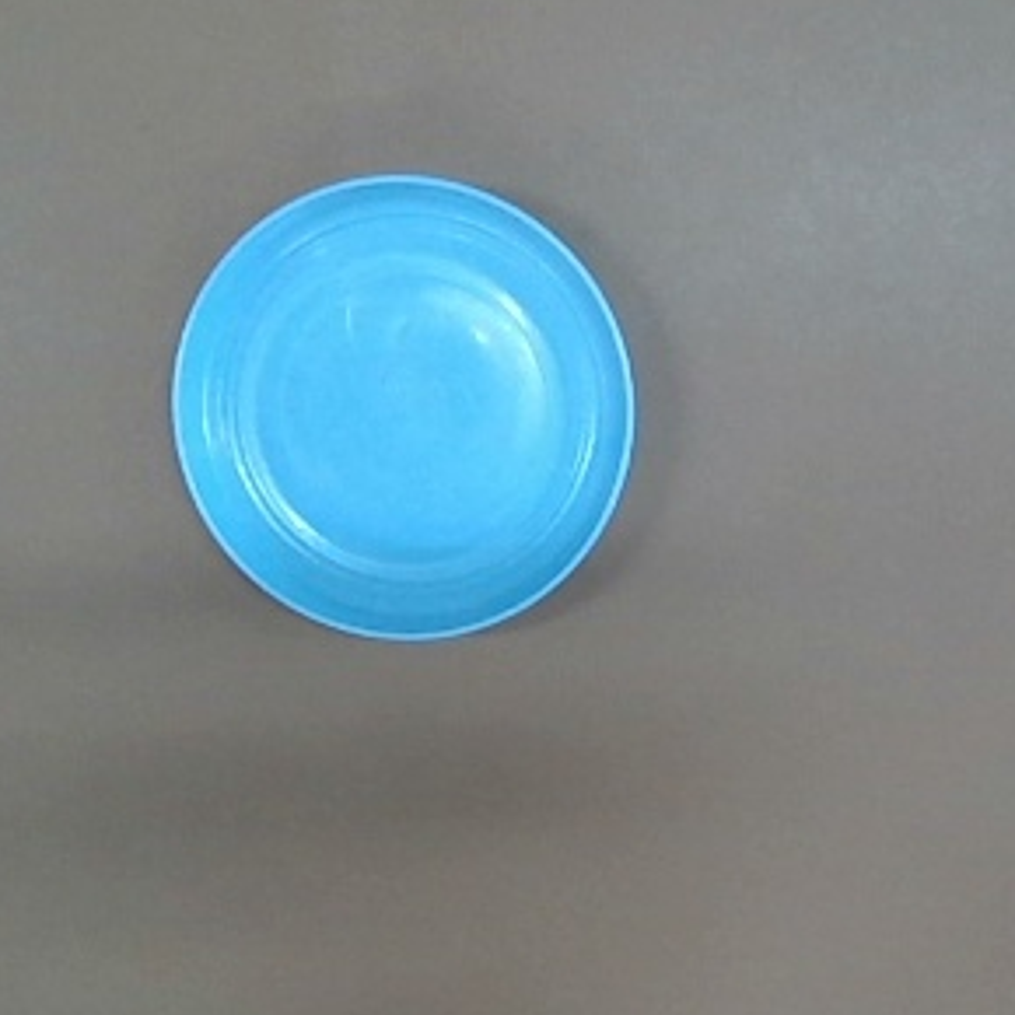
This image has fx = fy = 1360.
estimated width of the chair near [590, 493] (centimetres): can't see any chair
blue plate pixel: [404, 411]
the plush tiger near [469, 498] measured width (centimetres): not found
